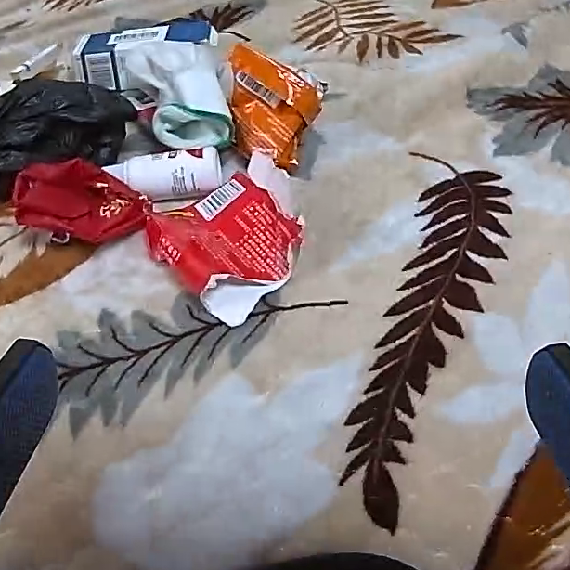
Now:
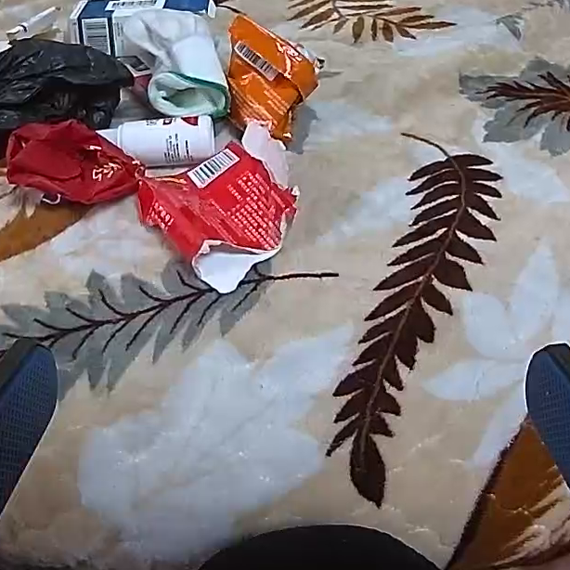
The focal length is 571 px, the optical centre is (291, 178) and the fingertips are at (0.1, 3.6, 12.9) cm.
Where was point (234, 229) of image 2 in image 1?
[242, 260]
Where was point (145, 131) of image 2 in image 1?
[151, 165]
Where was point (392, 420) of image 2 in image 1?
[404, 447]
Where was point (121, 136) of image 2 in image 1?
[127, 171]
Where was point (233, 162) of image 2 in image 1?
[239, 193]
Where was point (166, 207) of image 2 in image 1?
[174, 242]
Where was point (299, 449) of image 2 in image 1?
[313, 479]
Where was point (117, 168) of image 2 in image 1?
[125, 204]
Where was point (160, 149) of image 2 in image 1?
[166, 183]
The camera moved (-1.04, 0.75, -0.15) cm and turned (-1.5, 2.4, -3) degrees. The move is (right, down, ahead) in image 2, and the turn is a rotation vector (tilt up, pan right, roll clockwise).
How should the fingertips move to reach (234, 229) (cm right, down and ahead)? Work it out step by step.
In image 1: (242, 260)
Lens distortion: small
Without the rotation = (242, 260) rotated by (1.5, -2.4, 3) degrees = (214, 242)
Parallax in x = 214 - 234 = -20 px
Pixels from centre = 214 - 291 = -77 px
Depth = (focal length * move right - pixels from centre * move ahead) / parallax = (571 * (-1.04) - (-77) * (-0.15)) / (-20) = (-593.84 - 11.55) / (-20) = -605.39 / (-20) = 30.3 cm
Right of the camera = (x - centre x) * depth / focal length = (234 - 291) * 30.3 / 571 = -3.0 cm
Down from the camera = (y - centre y) * depth / focal length = (229 - 178) * 30.3 / 571 = 2.7 cm
From the fingertips = (right, down, depth) - fingertips = (-3.0, 2.7, 30.3) - (0.1, 3.6, 12.9) = (-3.1, -0.9, 17.4) cm
Between the fingers? no
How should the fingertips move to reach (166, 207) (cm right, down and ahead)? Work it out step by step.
In image 1: (174, 242)
Lens distortion: small
Without the rotation = (174, 242) rotated by (1.5, -2.4, 3) degrees = (146, 221)
Parallax in x = 146 - 166 = -20 px
Pixels from centre = 146 - 291 = -145 px
Depth = (focal length * move right - pixels from centre * move ahead) / parallax = (571 * (-1.04) - (-145) * (-0.15)) / (-20) = (-593.84 - 21.75) / (-20) = -615.59 / (-20) = 30.8 cm
Right of the camera ≈ -6.9 cm
Down from the camera ≈ 1.6 cm
From the fingertips = (right, down, depth) - fingertips = (-6.9, 1.6, 30.8) - (0.1, 3.6, 12.9) = (-7.0, -2.0, 17.9) cm
Between the fingers? no
